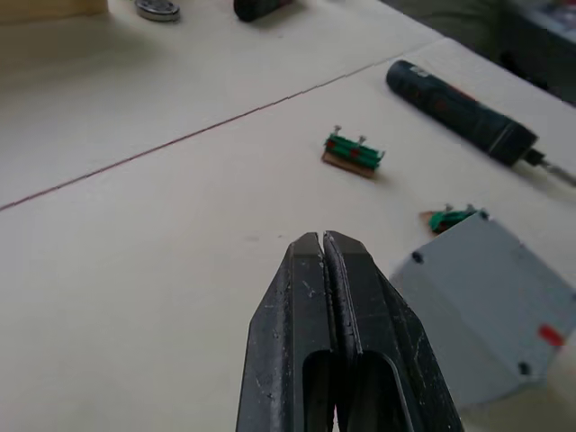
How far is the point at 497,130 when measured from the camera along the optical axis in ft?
1.157

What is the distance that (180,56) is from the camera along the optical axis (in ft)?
1.136

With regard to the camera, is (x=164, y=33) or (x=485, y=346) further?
(x=164, y=33)

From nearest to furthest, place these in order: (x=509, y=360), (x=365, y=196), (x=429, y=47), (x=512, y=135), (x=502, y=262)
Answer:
(x=509, y=360) → (x=502, y=262) → (x=365, y=196) → (x=512, y=135) → (x=429, y=47)

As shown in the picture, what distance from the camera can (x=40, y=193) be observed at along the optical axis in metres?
0.206

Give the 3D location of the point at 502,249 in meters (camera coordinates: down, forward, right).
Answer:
(0.019, 0.192, 0.117)

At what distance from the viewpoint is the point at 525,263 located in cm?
18.9

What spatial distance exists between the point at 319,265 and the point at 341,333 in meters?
0.017

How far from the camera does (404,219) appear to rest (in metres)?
0.276

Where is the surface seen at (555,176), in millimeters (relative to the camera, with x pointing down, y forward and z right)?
(-41, 380, 291)

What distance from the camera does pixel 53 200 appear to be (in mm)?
205

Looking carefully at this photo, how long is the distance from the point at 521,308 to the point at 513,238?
4.9 cm

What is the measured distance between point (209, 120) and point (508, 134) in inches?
11.41

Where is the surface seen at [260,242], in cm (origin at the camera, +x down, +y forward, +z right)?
(1.8, 22.7, -1.8)

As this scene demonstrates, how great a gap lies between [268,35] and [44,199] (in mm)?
326

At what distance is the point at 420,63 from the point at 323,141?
10.86 inches

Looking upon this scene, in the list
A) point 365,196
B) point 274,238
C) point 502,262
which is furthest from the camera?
point 365,196

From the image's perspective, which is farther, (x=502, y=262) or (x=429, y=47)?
(x=429, y=47)

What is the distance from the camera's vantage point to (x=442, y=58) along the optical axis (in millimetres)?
530

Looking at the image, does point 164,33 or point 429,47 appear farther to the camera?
point 429,47

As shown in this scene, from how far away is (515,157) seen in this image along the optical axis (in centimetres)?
35.4

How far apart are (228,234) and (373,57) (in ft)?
1.187

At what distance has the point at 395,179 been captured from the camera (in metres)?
0.307
